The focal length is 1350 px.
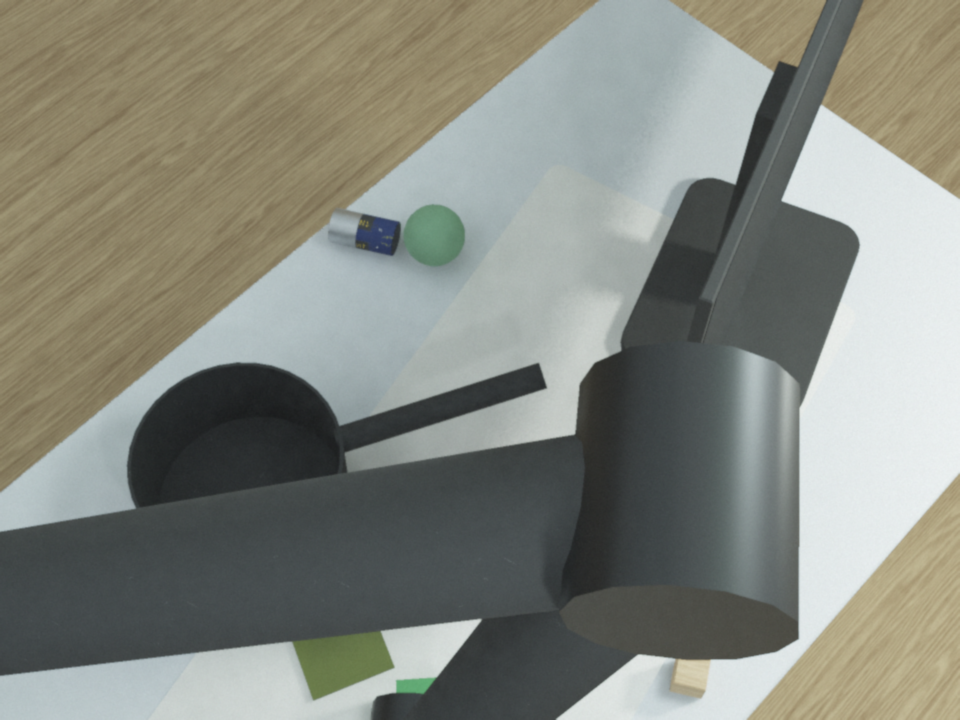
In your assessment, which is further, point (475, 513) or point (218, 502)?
point (218, 502)

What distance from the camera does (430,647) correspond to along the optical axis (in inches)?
42.60

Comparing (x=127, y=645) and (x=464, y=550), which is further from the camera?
(x=127, y=645)

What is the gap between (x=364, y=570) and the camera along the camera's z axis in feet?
1.46

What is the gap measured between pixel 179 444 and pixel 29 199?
1.05 metres

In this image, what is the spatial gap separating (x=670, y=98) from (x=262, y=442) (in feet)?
1.76

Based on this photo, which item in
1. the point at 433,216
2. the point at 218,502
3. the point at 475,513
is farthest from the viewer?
the point at 433,216

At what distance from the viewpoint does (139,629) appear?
48.2cm

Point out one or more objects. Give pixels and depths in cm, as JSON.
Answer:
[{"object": "battery", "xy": [364, 231], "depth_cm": 123.4}, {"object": "block", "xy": [690, 677], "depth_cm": 104.6}]

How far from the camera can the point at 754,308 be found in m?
1.22

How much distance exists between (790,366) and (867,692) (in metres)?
0.69

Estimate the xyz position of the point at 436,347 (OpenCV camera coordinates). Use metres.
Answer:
(-0.039, -0.011, 1.211)

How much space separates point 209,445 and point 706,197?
0.52 metres

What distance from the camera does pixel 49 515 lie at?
3.727 feet

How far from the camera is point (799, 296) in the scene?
4.019 ft

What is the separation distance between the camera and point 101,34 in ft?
7.23

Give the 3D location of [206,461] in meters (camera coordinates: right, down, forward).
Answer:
(-0.235, 0.087, 1.154)

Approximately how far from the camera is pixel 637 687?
3.501 feet
